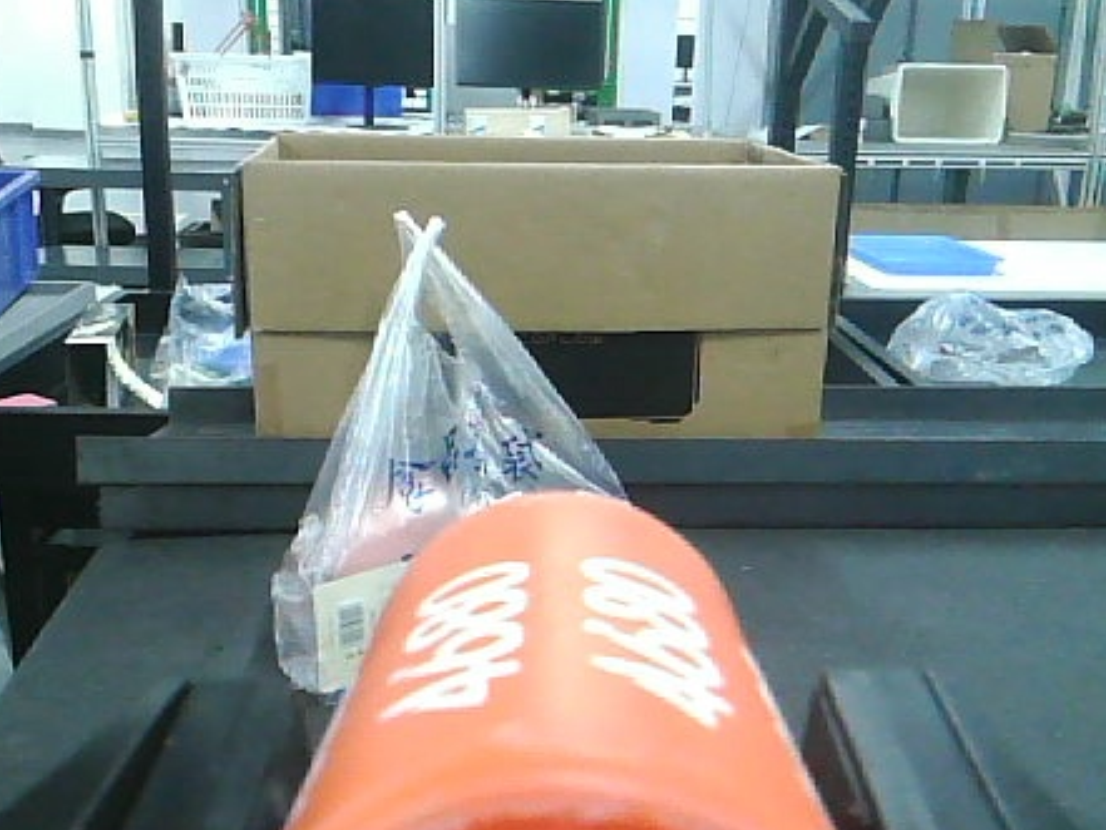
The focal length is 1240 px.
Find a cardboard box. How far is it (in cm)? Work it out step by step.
Location: (605, 244)
Endpoints: (247, 285), (828, 285)
Apparent size = 828 - 247 = 581 px
Real size ≈ 44.2 cm
Distance = focal length × real size / apparent size = 1240 × 44.2 / 581 = 94.3 cm
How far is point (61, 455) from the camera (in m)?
1.26
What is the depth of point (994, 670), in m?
0.78
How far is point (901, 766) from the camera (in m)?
0.09
